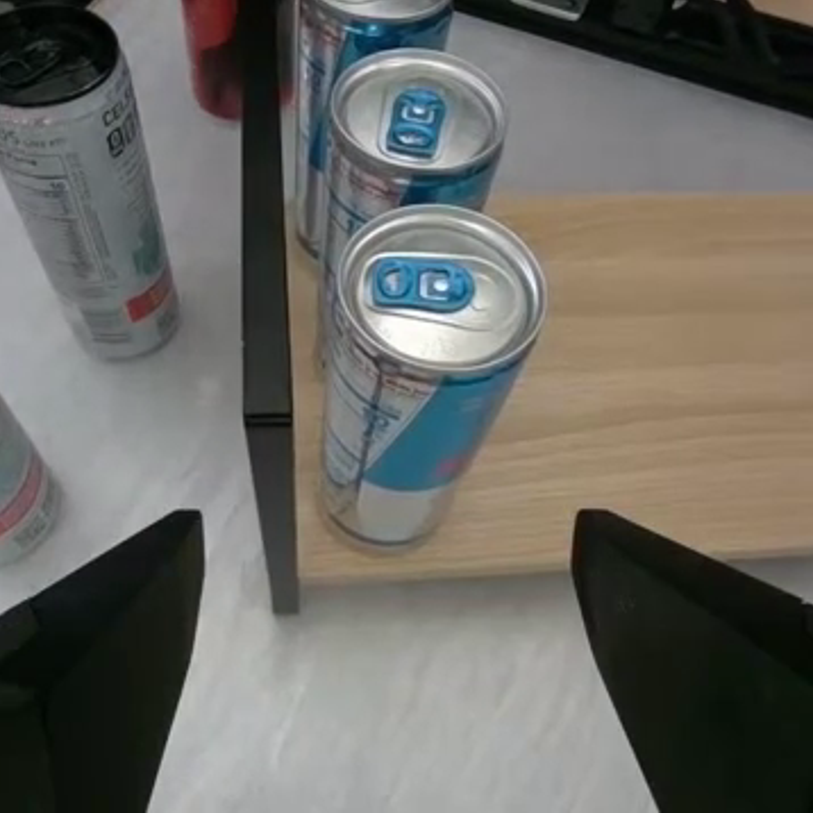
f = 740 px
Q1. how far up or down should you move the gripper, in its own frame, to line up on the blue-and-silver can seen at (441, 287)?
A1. up 2.2 cm

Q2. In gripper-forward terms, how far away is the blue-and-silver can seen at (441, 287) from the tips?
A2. about 8.4 cm

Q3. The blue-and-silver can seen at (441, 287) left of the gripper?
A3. no

